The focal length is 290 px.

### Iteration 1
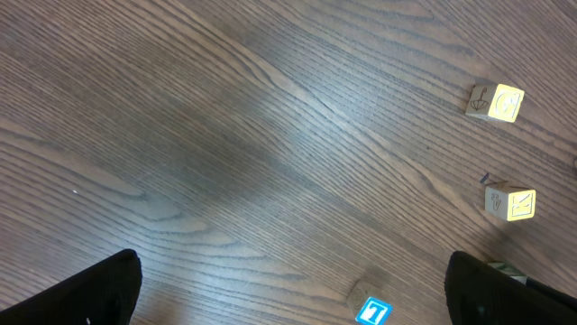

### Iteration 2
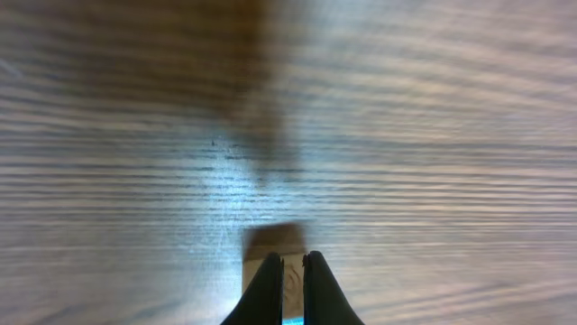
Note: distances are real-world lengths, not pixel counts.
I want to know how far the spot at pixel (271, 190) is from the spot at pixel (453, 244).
approximately 9.8 centimeters
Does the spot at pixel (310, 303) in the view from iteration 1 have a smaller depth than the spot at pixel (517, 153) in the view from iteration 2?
no
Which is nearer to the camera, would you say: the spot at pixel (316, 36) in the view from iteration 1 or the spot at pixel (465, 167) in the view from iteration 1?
the spot at pixel (316, 36) in the view from iteration 1
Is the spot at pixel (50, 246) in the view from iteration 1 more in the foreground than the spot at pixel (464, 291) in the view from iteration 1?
no
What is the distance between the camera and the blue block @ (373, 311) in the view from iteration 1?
approximately 29.5 centimeters
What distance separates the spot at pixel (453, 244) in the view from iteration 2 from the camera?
approximately 14.3 centimeters
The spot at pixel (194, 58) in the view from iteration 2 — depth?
approximately 8.2 centimeters
